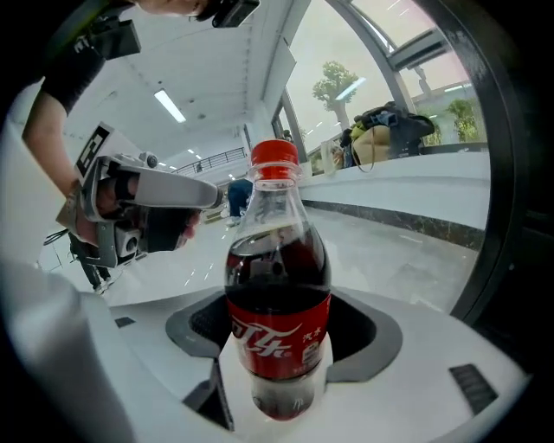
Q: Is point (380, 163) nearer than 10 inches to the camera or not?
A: no
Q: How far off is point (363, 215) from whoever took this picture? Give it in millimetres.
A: 888 millimetres
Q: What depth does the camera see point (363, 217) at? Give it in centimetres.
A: 87.9 centimetres
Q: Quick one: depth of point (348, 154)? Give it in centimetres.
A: 84.2 centimetres
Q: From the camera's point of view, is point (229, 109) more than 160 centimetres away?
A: yes
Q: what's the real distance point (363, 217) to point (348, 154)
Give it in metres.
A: 0.489 metres
